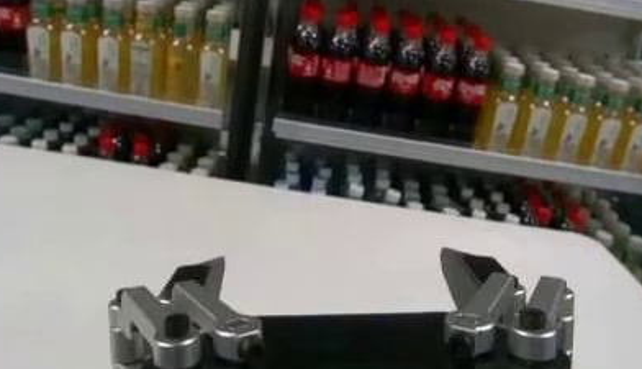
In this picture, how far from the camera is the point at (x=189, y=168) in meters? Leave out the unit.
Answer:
1.26
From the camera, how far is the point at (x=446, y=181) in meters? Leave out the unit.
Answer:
1.38
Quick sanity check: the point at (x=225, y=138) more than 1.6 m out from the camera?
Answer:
no
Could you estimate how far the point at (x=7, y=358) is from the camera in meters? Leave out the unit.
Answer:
0.35
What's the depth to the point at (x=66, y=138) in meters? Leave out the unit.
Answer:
1.26
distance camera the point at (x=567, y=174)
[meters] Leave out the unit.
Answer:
1.13
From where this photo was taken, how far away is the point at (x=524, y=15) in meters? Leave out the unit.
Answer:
1.35
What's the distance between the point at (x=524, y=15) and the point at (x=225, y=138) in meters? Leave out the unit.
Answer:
0.84
